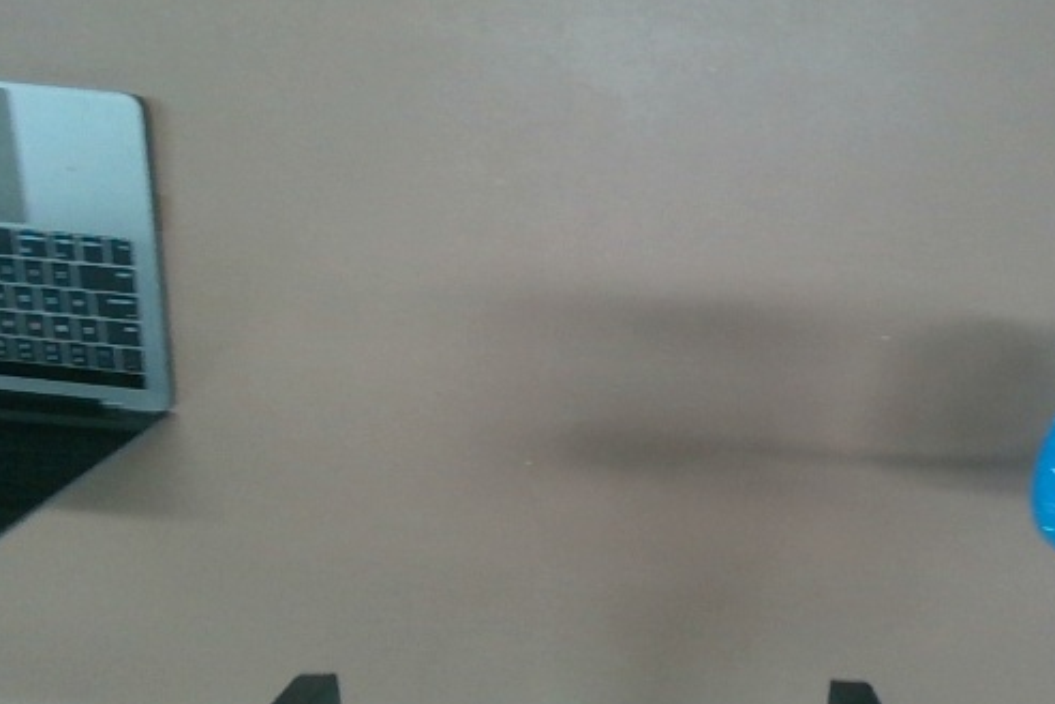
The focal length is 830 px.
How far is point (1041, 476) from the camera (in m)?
0.341
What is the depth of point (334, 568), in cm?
61.3
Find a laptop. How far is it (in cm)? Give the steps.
Pixel: (63, 266)
Opposite edges: (65, 88), (65, 486)
Apparent span = 486 - 88 = 398 px
Physical span: about 24.8 cm
Distance = focal length * physical span / apparent span = 830 * 24.8 / 398 = 51.7 cm
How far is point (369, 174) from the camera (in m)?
0.525
